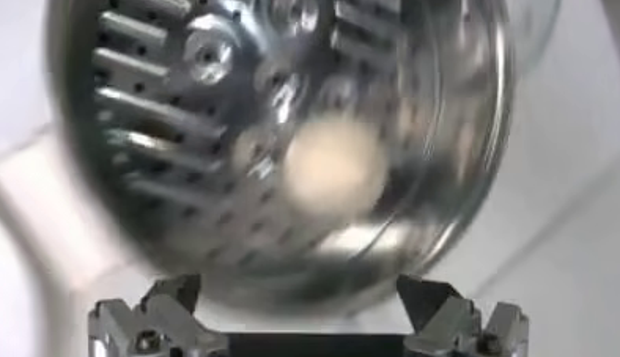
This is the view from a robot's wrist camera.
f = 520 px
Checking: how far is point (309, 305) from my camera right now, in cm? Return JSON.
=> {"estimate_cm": 30.1}
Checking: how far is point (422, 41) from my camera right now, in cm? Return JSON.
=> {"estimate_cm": 40.8}
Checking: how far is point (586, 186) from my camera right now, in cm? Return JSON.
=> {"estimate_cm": 71.9}
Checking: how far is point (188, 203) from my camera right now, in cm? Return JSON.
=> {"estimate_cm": 33.7}
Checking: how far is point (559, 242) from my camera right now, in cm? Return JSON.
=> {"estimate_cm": 65.6}
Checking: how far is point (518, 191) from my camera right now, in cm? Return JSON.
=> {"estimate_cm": 66.7}
